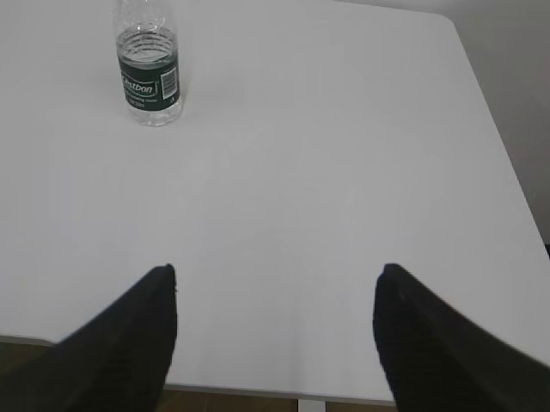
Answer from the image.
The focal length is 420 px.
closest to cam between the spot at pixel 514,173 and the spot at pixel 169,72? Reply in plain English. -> Weighing the spot at pixel 514,173 against the spot at pixel 169,72 for camera distance, the nearer is the spot at pixel 169,72.
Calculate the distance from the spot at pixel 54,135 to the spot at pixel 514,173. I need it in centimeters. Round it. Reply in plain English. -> The straight-line distance between the spot at pixel 54,135 and the spot at pixel 514,173 is 51 cm.
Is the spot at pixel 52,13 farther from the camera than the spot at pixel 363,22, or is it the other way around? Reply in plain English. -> Of the spot at pixel 52,13 and the spot at pixel 363,22, the one sitting further away is the spot at pixel 363,22.
